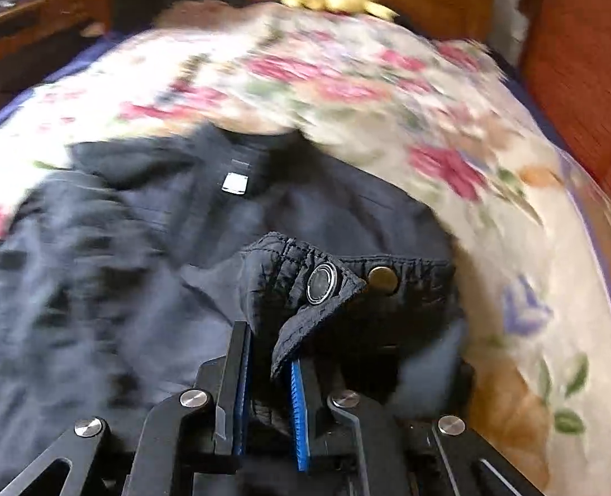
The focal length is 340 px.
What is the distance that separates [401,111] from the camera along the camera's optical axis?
618 mm

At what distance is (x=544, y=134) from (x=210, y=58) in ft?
2.95

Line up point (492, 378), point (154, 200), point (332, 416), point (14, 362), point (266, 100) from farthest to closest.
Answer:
point (266, 100), point (154, 200), point (492, 378), point (14, 362), point (332, 416)

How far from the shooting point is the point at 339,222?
0.37 metres

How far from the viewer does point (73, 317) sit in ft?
0.79

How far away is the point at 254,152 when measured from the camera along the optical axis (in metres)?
0.39

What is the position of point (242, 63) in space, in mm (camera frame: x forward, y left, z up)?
(751, 144, 450)

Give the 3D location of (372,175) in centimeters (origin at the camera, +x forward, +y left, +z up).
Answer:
(42.3, -8.5, 9.0)

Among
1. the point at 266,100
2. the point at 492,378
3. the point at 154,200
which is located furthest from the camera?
the point at 266,100

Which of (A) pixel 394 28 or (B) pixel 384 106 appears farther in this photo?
(A) pixel 394 28

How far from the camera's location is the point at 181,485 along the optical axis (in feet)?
0.16

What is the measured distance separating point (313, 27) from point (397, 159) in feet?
2.86

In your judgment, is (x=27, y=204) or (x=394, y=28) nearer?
(x=27, y=204)

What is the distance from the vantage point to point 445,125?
614mm

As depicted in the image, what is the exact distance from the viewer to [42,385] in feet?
0.65

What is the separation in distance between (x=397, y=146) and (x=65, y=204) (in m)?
0.47

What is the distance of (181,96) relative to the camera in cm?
59.1

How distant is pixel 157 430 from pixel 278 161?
0.36 metres

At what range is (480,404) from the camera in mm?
259

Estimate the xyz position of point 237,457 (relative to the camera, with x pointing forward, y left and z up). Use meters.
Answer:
(0.065, 0.014, -0.046)

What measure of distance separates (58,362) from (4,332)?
72mm

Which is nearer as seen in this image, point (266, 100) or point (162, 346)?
point (162, 346)

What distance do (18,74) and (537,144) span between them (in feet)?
5.60
